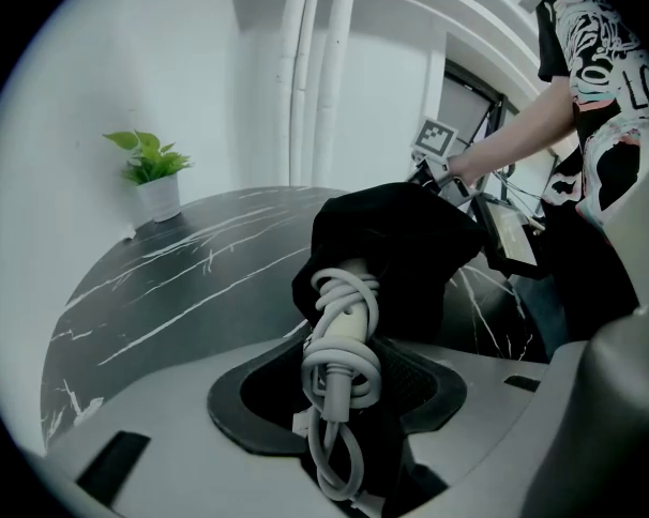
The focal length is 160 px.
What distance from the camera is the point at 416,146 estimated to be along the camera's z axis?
0.710ft

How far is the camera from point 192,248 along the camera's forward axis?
0.217 metres

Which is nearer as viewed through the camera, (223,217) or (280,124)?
(223,217)

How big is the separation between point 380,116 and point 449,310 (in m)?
1.013

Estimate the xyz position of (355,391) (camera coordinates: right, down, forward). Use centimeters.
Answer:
(1.5, 7.1, 7.1)

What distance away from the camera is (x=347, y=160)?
832mm

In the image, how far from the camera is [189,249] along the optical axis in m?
0.216

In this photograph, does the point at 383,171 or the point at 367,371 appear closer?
the point at 367,371

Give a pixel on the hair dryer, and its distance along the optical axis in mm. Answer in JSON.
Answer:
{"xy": [340, 325], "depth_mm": 89}

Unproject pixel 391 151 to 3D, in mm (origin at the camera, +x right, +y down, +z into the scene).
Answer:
(388, -638, 804)

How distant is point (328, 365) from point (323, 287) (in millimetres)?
46

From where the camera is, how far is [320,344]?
3.10 inches

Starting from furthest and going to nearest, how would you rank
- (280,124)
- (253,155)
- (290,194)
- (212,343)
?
1. (253,155)
2. (280,124)
3. (290,194)
4. (212,343)

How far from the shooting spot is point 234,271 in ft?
0.614

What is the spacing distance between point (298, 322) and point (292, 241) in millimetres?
140

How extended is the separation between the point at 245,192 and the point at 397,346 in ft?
1.805

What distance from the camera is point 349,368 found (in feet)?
0.232

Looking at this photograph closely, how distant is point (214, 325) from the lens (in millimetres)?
128
